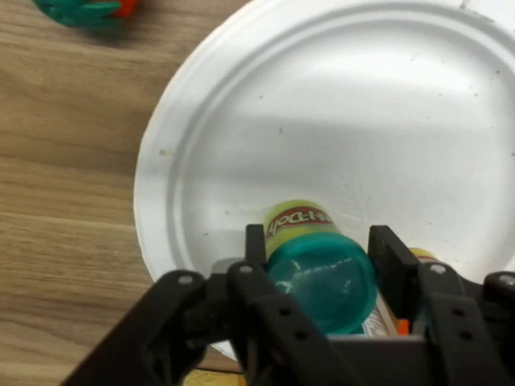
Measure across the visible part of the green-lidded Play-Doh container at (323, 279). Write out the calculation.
Real size ~ 6.7 cm
Edges: (267, 215), (368, 316)
Size in pixels = sqrt((368 - 267)**2 + (316 - 215)**2) = 143 px
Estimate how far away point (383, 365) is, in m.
0.087
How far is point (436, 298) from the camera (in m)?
0.102
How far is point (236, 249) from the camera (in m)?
0.213
